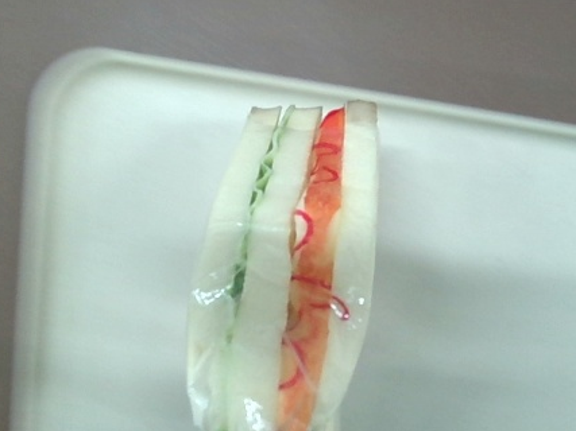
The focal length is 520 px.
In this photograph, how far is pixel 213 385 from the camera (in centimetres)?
11.3

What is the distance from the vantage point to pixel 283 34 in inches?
9.68

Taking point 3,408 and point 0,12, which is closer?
point 0,12

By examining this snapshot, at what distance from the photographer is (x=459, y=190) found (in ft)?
0.810

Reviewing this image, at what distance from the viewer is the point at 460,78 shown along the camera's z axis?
0.799ft

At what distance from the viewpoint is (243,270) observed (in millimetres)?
121

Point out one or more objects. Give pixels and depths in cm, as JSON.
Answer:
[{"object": "sandwich", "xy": [288, 292], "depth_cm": 11.8}]

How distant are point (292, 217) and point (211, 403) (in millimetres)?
47

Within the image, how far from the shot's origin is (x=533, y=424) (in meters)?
0.256

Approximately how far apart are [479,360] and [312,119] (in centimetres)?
16.7

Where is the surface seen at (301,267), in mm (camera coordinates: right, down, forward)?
(3, 12, 122)

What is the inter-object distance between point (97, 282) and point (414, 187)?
0.161m

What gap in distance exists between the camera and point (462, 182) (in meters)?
0.247

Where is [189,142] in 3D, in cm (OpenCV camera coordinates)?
(-4.6, -3.4, 25.1)

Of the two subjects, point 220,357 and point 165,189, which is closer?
point 220,357

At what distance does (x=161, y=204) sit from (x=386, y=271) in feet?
0.372

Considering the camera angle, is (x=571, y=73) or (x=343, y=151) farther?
(x=571, y=73)

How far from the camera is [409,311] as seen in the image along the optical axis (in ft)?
0.830
